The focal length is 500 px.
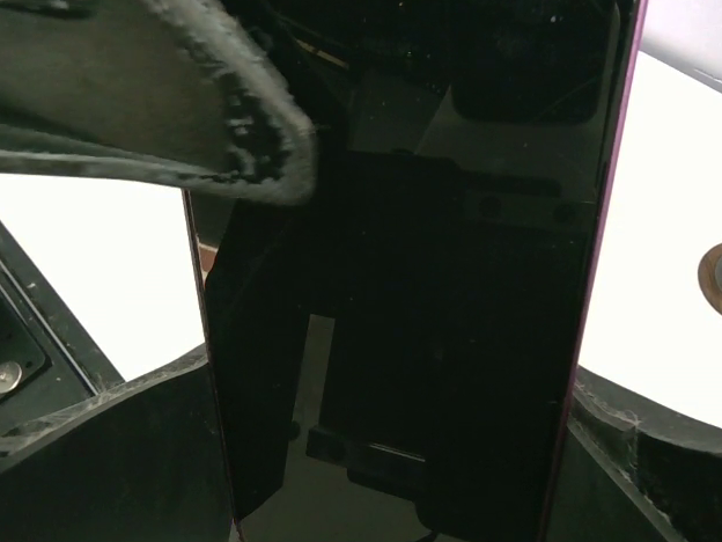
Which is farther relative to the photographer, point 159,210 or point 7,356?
point 159,210

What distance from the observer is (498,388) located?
0.086 meters

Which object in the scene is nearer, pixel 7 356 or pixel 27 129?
pixel 27 129

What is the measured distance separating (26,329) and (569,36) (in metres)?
0.566

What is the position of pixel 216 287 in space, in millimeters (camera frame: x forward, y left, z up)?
(95, 27, -3)

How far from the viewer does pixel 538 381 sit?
83 millimetres

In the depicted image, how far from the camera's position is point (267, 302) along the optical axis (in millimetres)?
94

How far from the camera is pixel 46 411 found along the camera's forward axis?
46.3 cm

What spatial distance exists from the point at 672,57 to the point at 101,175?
729 millimetres

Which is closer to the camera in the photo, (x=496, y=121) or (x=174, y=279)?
(x=496, y=121)

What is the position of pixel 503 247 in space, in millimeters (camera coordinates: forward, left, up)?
(78, -23, 4)

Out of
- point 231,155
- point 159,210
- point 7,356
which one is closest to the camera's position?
point 231,155

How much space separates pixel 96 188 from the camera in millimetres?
579

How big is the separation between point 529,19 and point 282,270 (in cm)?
5.6

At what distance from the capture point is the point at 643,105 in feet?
1.872

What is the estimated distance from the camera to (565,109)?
68 millimetres

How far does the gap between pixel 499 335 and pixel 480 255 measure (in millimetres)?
14

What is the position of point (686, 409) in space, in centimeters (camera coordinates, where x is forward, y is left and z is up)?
(41.9, -28.6, -12.2)

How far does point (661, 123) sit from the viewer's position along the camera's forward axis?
55.7cm

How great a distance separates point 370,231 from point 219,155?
27 millimetres

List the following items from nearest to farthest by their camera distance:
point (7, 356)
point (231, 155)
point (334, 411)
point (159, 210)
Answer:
point (231, 155)
point (334, 411)
point (7, 356)
point (159, 210)

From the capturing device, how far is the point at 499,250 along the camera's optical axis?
0.079 meters

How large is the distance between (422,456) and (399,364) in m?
0.021
